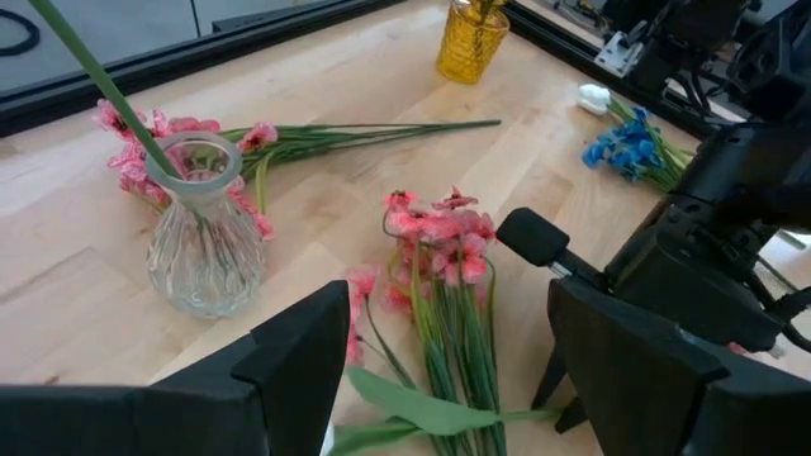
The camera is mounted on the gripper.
In the gripper's frame, where vertically is the yellow vase at column 474, row 36 compared with the gripper's line of pointing? Give it in cm.
up: 11

With respect to the gripper, is the yellow vase at column 474, row 36 located on the left or on the right?
right

find the forward offset of the yellow vase at column 474, row 36 from the fingertips along the gripper's axis
Give it in cm. Leave out the unit.
42

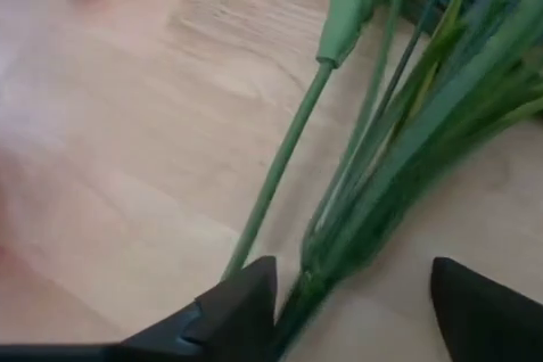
In the gripper's frame, where vertically is the thin green flower stem at column 310, row 104 compared with the gripper's line of pointing? Give it in cm.
up: 4

With respect to the gripper, is the thin green flower stem at column 310, row 104 located on the left or on the right?
left

find the forward offset of the thin green flower stem at column 310, row 104 from the fingertips along the gripper's axis
Give it in cm. Leave out the unit.
4

